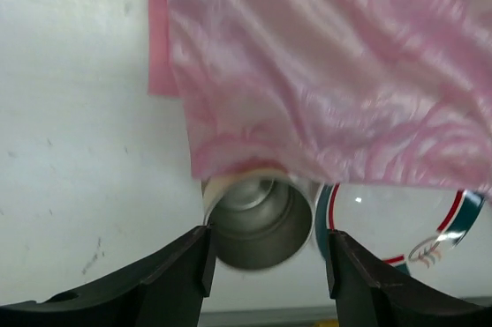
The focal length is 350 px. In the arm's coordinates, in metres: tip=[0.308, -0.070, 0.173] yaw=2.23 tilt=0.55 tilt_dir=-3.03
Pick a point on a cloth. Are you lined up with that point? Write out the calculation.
Cloth: at (412, 84)
Spot straight below the gripper: (234, 171)
Gap right in the picture ≈ 0.165 m
Gap up in the picture ≈ 0.044 m
Picture right, in the arm's axes = (cos(yaw), sin(yaw)) = (cos(2.23), sin(2.23)) = (-0.612, 0.790)
Picture up, in the arm's axes = (-sin(yaw), cos(yaw)) = (-0.790, -0.612)
Move = gap right × picture right + gap up × picture up = 0.165 × (-0.612, 0.790) + 0.044 × (-0.790, -0.612) = (-0.136, 0.103) m
Target = tip + move = (0.308, -0.070) + (-0.136, 0.103) = (0.172, 0.033) m
Distance to move = √((-0.136)² + 0.103²) = 0.171 m
Lined up (within 0.02 m)? 0.171 ≥ 0.02, so no
